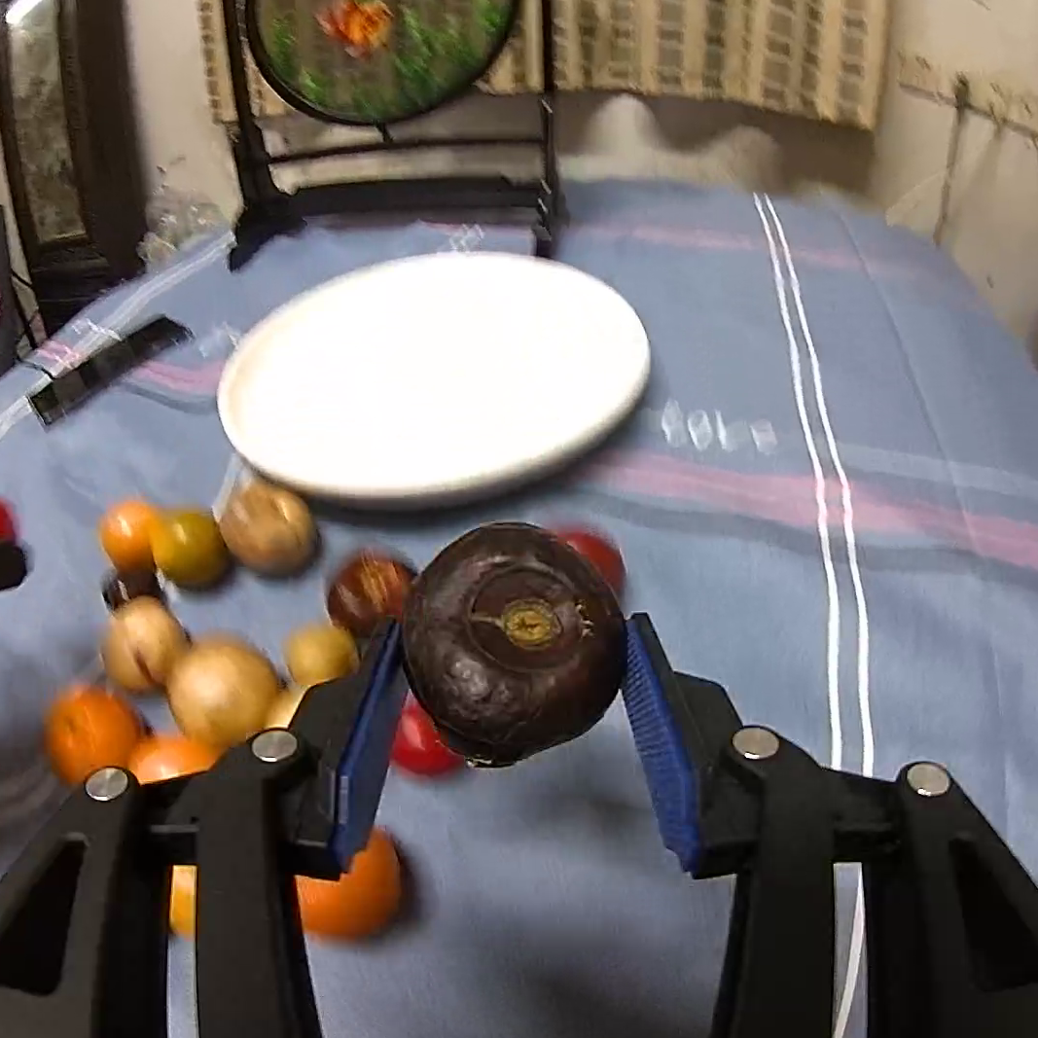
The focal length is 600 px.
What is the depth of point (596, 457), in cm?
30.6
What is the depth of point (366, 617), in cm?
22.3
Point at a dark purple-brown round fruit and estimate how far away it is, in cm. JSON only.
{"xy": [511, 662], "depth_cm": 10.1}
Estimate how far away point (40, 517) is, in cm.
29.1
